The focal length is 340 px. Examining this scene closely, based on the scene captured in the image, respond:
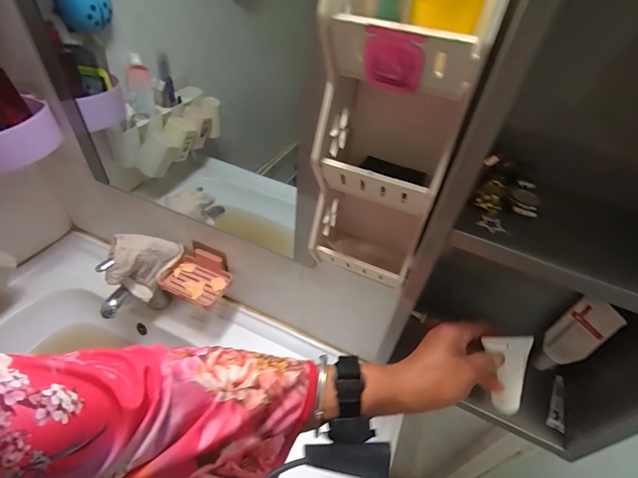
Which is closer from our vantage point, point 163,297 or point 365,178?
point 365,178

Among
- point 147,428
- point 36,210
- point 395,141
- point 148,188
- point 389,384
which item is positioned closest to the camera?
point 147,428

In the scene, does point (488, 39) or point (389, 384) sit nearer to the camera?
point (488, 39)

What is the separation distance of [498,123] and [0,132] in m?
0.66

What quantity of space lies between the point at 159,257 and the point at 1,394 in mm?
505

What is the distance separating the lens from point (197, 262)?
71.4 cm

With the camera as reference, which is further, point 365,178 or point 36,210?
point 36,210

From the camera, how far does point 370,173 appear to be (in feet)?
1.03

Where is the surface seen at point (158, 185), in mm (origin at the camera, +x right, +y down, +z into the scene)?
(-505, -167, 1077)

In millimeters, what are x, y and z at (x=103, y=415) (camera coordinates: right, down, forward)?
(-141, 116, 225)

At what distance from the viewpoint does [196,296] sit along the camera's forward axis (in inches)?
26.27

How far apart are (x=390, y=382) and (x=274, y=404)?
0.11m

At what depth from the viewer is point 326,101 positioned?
300 mm

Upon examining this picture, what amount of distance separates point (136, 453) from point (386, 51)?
343 millimetres

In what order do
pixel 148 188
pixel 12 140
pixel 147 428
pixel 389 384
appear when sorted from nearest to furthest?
pixel 147 428 < pixel 389 384 < pixel 12 140 < pixel 148 188

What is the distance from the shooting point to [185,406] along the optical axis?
268mm

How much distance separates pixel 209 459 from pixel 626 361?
1.462ft

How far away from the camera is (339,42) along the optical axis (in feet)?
0.86

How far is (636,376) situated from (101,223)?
98.9cm

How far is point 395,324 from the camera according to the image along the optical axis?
0.39 meters

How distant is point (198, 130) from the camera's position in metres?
1.00

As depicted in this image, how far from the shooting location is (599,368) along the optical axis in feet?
1.34

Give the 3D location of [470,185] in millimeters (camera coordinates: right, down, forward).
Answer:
(112, -40, 253)
